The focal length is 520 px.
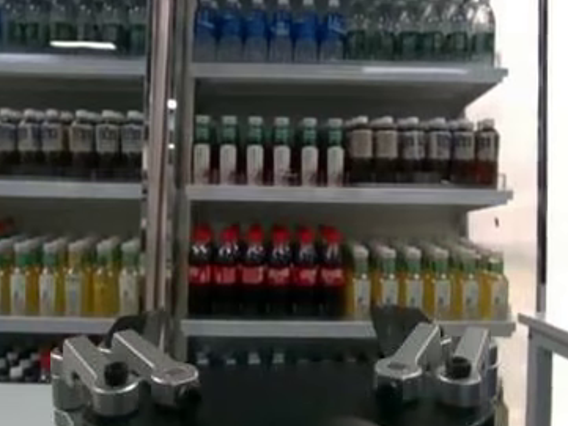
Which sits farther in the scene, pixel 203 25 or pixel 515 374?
pixel 515 374

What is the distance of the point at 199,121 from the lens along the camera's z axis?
1398mm

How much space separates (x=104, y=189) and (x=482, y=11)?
112.7 centimetres

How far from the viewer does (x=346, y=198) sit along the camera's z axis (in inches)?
54.39

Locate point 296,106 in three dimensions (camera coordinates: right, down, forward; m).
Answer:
(0.037, -0.338, 1.648)

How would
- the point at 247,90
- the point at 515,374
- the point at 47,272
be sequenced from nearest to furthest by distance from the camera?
the point at 47,272, the point at 247,90, the point at 515,374

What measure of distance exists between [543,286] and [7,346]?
1496 millimetres

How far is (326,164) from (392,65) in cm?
32.4

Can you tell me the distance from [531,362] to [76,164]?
4.055 feet

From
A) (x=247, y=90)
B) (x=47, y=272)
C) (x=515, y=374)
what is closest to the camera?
(x=47, y=272)

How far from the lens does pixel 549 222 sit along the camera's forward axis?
200.4 centimetres

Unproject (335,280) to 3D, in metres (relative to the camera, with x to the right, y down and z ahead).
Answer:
(0.134, 0.177, 1.384)

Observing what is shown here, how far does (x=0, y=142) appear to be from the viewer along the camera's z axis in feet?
4.442

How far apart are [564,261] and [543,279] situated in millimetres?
819

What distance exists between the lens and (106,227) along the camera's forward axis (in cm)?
163.9

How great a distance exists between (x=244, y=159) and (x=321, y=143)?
21.4cm

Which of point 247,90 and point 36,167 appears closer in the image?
point 36,167

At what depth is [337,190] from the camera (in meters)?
1.371

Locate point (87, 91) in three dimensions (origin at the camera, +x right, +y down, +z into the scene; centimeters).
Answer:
(-60.8, -37.4, 157.2)

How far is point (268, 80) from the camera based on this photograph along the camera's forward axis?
1.424m

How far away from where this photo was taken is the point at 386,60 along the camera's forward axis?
57.70 inches

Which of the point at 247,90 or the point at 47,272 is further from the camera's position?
the point at 247,90

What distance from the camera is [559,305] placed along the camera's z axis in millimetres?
2013
